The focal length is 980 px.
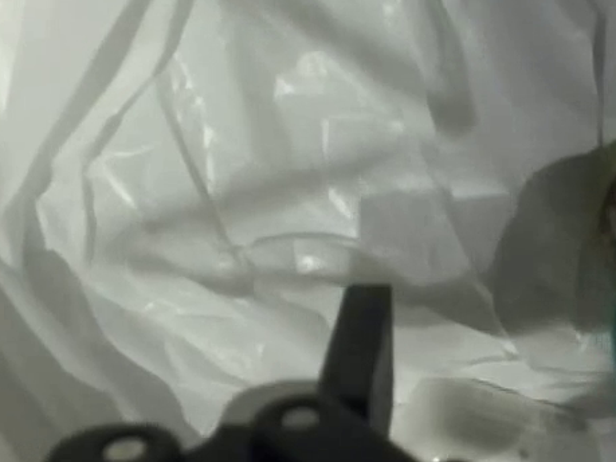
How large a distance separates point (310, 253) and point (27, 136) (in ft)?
0.199

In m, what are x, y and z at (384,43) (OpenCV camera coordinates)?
(0.015, -0.037, 0.192)

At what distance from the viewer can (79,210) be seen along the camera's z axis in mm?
210

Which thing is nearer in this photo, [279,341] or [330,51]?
[330,51]

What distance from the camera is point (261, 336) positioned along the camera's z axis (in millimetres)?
222

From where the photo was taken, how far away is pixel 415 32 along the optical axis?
0.190m

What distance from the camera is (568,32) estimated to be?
0.187 meters

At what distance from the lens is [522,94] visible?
7.63 inches

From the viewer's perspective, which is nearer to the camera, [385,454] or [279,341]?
[385,454]

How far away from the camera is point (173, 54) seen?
0.636ft

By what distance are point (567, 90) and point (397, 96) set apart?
3.4 centimetres

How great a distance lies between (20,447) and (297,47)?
0.090 metres

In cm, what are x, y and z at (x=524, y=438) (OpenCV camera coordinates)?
(4.7, 4.6, 21.3)

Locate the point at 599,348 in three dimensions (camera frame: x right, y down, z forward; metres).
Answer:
(0.066, 0.027, 0.219)

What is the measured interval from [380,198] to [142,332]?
0.196 feet

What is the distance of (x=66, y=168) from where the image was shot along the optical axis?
0.206 meters

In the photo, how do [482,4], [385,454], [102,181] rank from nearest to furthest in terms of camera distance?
[385,454], [482,4], [102,181]

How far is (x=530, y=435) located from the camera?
0.214 meters

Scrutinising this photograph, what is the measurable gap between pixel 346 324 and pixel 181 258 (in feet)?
0.257

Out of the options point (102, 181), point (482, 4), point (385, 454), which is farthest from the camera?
point (102, 181)

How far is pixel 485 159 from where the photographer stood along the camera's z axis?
20.1cm

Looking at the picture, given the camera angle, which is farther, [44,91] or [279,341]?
[279,341]

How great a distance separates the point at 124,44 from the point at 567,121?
3.46 inches
